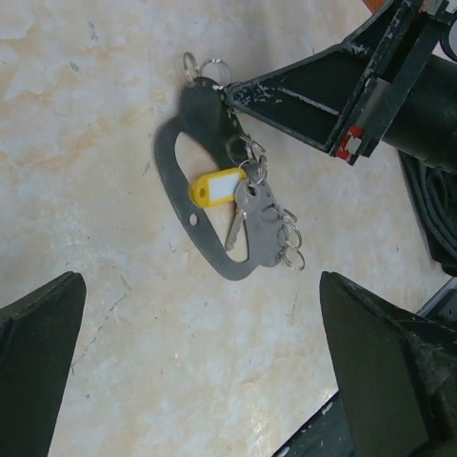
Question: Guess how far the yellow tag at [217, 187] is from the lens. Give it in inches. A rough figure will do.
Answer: Somewhere near 11 in.

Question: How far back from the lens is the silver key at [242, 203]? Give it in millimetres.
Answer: Roughly 298 mm from the viewpoint.

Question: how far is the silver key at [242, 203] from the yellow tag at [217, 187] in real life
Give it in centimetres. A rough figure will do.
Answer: Around 3 cm, point to point.

